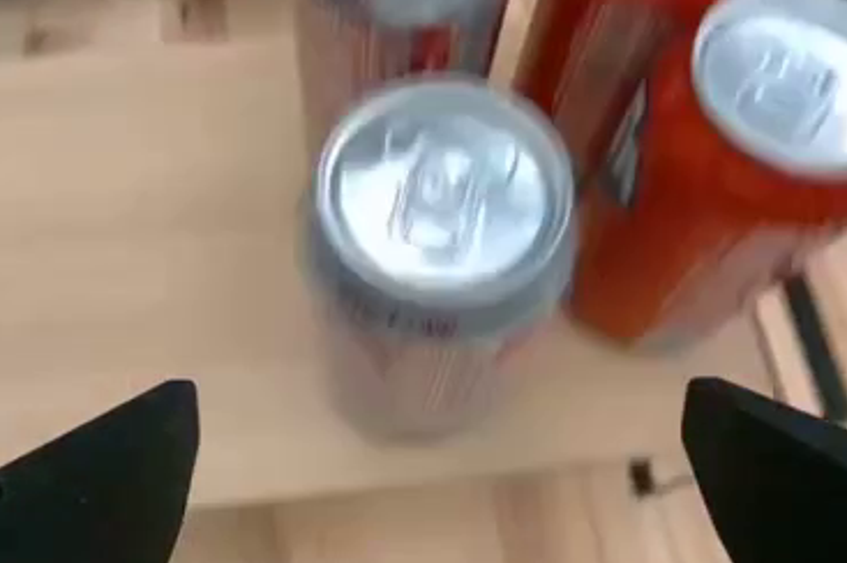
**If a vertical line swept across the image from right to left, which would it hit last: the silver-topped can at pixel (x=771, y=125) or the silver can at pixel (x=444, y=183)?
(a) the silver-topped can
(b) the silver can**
(b) the silver can

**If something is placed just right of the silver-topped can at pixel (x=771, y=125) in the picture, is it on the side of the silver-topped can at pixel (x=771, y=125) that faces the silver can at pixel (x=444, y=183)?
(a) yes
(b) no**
(b) no

